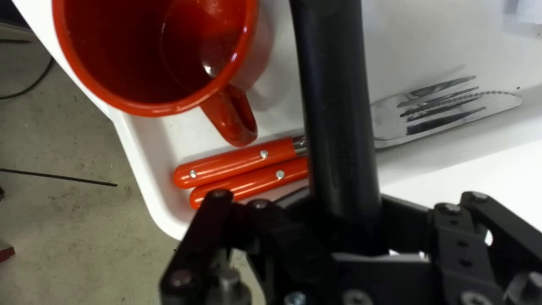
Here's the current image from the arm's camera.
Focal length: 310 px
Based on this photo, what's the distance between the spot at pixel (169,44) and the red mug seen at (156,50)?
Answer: about 1.0 centimetres
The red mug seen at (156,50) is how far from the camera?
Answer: about 20.6 centimetres
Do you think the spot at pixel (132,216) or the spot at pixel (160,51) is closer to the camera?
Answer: the spot at pixel (160,51)
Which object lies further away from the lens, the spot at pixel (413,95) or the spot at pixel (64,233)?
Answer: the spot at pixel (64,233)
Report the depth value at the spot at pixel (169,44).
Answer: about 21.1 centimetres
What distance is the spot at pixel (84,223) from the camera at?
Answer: about 112.1 centimetres
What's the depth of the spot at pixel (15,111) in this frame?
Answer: about 107.9 centimetres
